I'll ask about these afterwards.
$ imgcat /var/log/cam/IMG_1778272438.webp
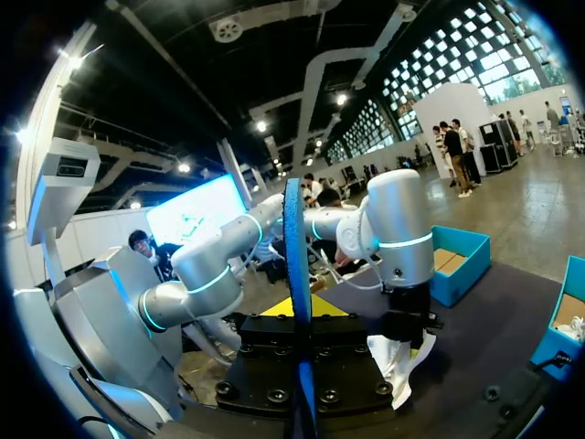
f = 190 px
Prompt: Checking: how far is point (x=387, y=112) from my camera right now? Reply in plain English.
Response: The distance between the lens and point (x=387, y=112) is 19.7 feet.

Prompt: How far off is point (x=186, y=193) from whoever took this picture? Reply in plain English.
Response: Along the camera's viewing axis, point (x=186, y=193) is 5.5 feet out.

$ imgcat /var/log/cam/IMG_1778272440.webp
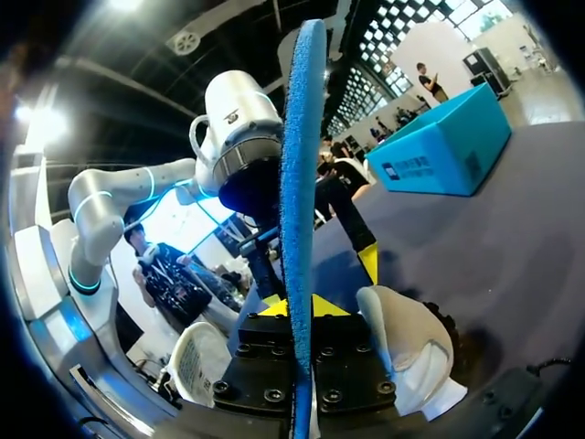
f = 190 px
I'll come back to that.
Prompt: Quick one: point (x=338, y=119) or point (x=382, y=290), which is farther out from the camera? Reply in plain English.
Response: Comparing how far point (x=382, y=290) and point (x=338, y=119) are from the camera, the farther is point (x=338, y=119).

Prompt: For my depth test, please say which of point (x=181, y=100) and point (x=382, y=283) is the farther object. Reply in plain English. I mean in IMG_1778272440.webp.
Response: Comparing point (x=382, y=283) and point (x=181, y=100), the more distant object is point (x=181, y=100).

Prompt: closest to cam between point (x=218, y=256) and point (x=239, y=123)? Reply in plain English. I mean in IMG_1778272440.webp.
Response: From the camera's viewpoint, the closer of point (x=218, y=256) and point (x=239, y=123) is point (x=239, y=123).

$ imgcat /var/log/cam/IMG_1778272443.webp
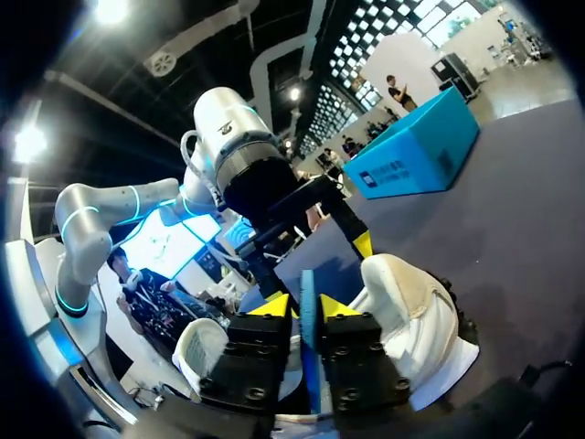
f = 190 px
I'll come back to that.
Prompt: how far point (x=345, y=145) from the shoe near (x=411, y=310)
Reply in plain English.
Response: Point (x=345, y=145) and the shoe near (x=411, y=310) sit about 24.3 feet from each other.

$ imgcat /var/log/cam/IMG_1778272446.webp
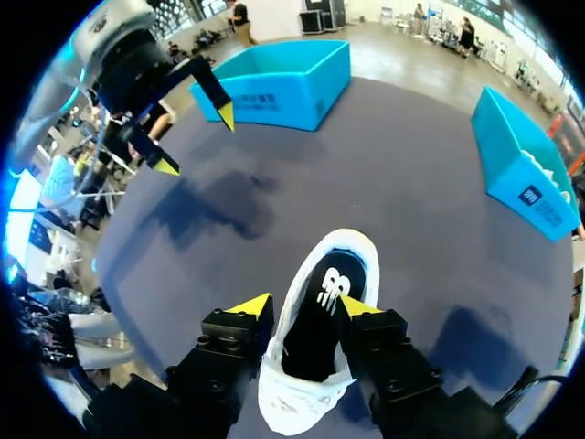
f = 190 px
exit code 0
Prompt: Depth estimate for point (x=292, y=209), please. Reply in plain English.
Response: The camera depth at point (x=292, y=209) is 1.0 feet.

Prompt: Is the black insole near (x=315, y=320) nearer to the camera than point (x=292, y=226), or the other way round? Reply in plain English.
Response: Weighing point (x=292, y=226) against the black insole near (x=315, y=320) for camera distance, the nearer is the black insole near (x=315, y=320).

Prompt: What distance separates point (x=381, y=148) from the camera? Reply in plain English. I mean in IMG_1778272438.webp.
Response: The distance from the camera to point (x=381, y=148) comes out to 21.6 feet.

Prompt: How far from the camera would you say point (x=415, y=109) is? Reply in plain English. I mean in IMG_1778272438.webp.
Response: Seen from the camera, point (x=415, y=109) lies at a depth of 15.6 feet.

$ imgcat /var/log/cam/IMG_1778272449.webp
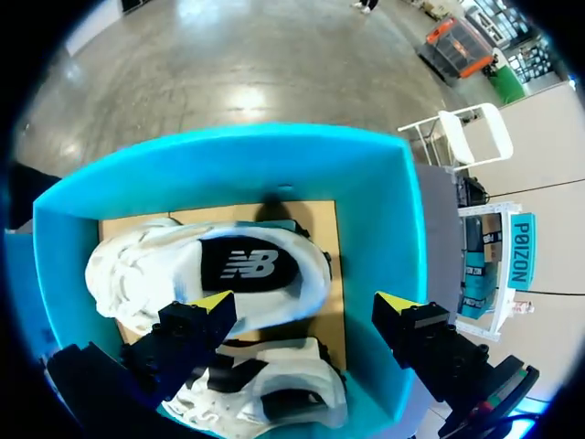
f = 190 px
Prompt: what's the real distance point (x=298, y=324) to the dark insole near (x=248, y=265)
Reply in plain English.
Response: distance from point (x=298, y=324) to the dark insole near (x=248, y=265) is roughly 0.4 feet

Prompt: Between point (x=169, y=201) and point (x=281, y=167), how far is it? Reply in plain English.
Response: The distance of point (x=281, y=167) from point (x=169, y=201) is about 0.4 feet.

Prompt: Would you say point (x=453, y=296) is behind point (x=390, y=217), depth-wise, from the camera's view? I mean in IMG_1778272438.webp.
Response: Yep

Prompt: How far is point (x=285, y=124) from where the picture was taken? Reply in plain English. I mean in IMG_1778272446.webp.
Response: From the lens, point (x=285, y=124) is about 1.3 feet away.

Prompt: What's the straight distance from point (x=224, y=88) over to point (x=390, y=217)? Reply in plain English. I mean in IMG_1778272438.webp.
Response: The Euclidean distance from point (x=224, y=88) to point (x=390, y=217) measures 16.8 feet.

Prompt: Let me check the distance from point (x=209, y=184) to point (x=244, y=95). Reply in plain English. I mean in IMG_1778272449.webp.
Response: The 3D distance between point (x=209, y=184) and point (x=244, y=95) comes to 4.0 feet.

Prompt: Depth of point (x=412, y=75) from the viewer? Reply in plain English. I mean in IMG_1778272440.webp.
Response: The camera sees point (x=412, y=75) at a depth of 12.4 feet.

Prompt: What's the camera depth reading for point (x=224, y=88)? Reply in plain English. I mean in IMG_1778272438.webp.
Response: The z-distance from the camera to point (x=224, y=88) is 11.6 feet.

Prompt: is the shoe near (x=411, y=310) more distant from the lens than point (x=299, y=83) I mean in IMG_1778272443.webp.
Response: Nope

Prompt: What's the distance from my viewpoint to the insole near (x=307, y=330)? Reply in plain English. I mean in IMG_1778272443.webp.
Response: The insole near (x=307, y=330) appears at a camera distance of 0.3 feet.

